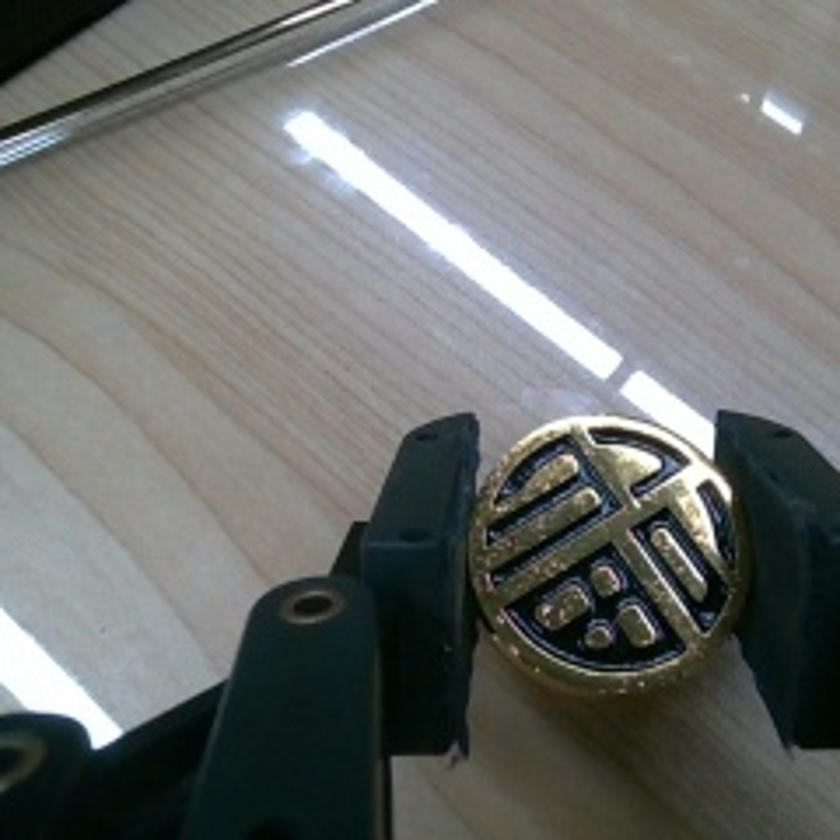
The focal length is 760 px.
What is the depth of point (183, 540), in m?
0.117
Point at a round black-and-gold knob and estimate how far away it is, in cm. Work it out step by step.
Location: (607, 544)
Endpoints: (609, 418), (609, 691)
Apparent size = 691 - 418 = 273 px
Physical size ≈ 3.0 cm
Depth = focal length * physical size / apparent size = 760 * 3.0 / 273 = 8.4 cm
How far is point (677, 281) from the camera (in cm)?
13.5
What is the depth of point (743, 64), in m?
0.155
